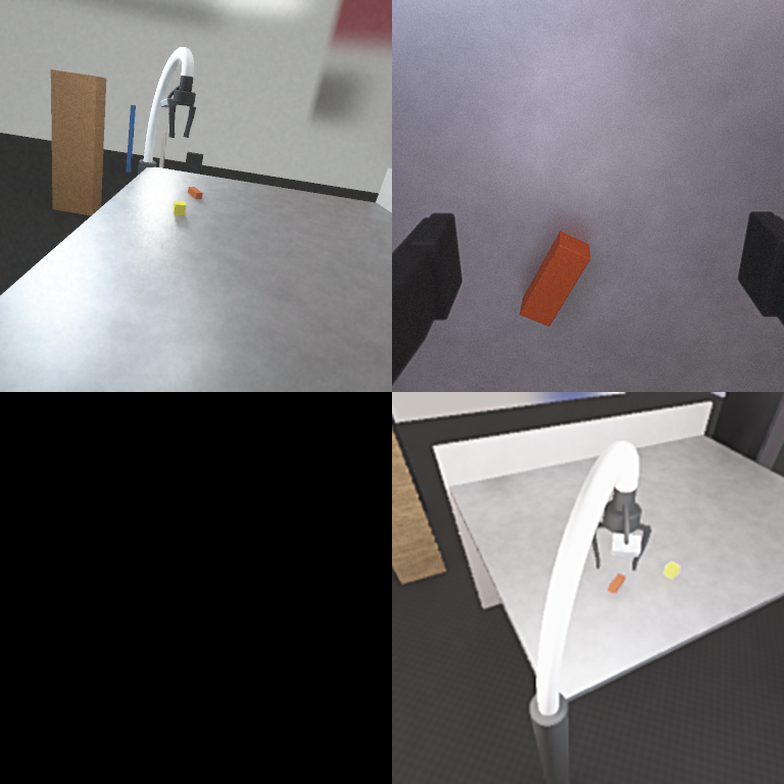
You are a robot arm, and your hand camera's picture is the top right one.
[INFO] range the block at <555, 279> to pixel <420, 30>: 0.206 meters
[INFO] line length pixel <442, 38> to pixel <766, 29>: 0.223 meters
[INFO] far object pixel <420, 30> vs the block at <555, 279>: the block at <555, 279>
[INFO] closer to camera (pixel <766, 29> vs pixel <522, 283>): pixel <766, 29>
